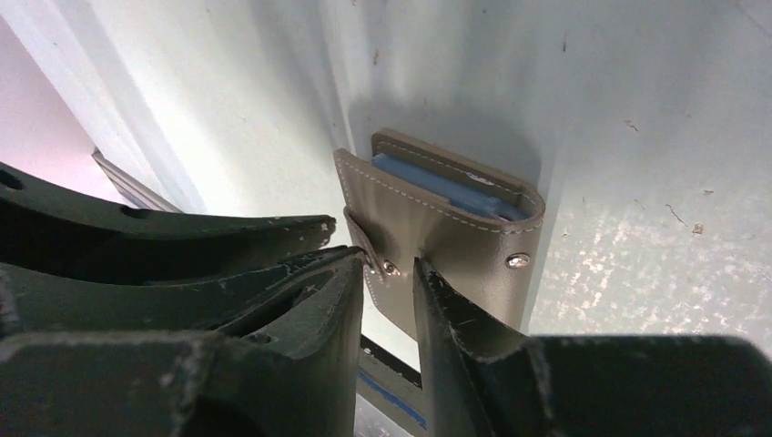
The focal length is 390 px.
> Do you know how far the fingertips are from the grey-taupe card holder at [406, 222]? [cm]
Distance from the claw tips to the grey-taupe card holder at [406, 222] is estimated at 2.1 centimetres.
